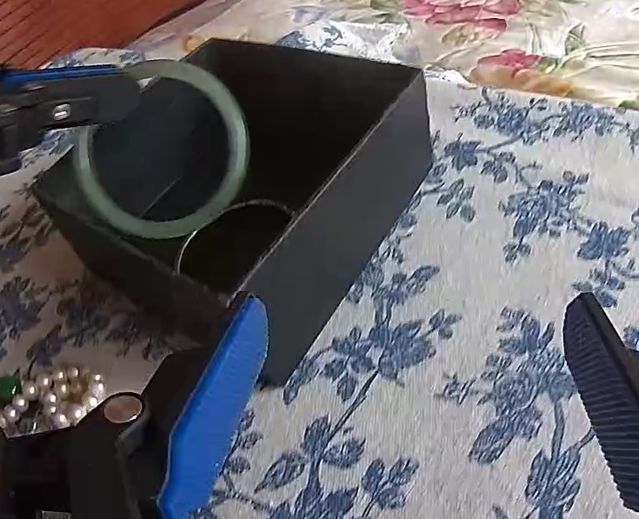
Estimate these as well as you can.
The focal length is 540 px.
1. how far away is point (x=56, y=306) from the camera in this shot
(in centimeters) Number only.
24.3
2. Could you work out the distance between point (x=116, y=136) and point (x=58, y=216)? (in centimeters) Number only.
5.1
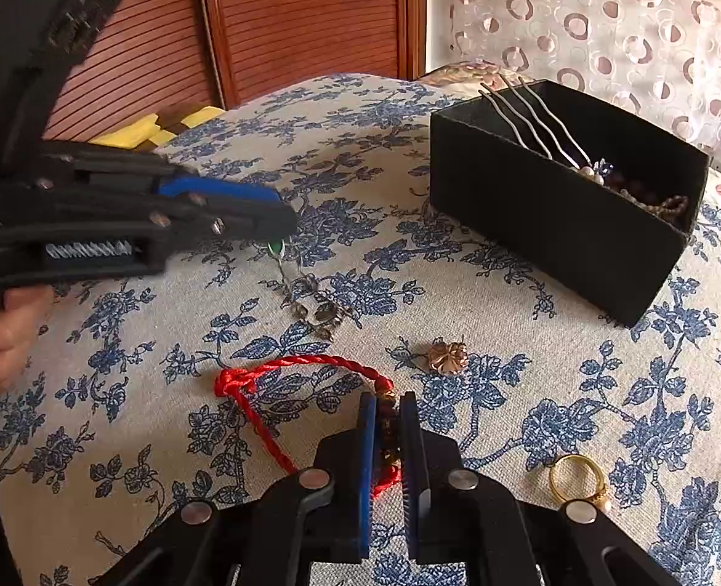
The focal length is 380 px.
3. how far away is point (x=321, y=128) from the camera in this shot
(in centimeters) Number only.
29.7
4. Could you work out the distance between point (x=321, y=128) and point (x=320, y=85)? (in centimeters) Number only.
14.3
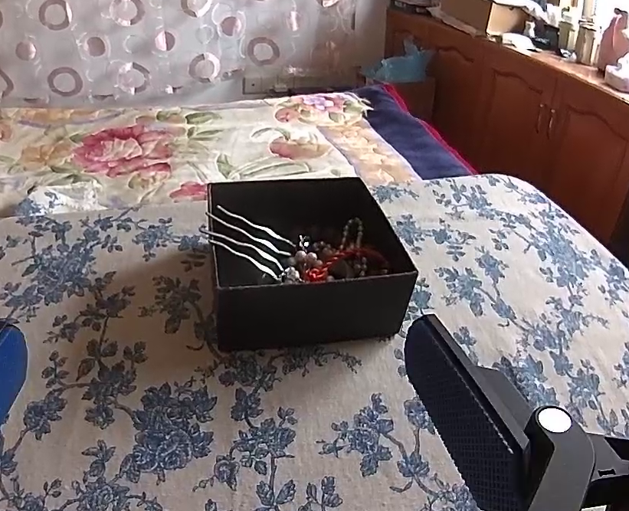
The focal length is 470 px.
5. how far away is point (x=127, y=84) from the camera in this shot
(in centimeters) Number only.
193.0
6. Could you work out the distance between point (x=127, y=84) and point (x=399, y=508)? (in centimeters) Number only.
213.0
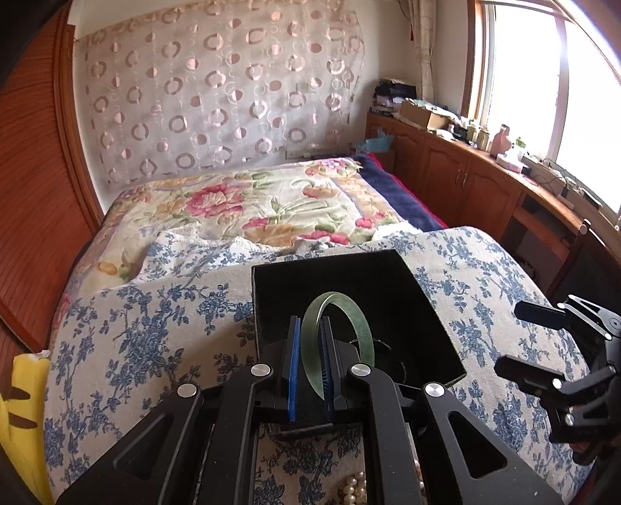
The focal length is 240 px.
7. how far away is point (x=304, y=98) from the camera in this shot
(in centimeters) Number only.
157.8
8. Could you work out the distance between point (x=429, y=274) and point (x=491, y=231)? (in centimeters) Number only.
118.7
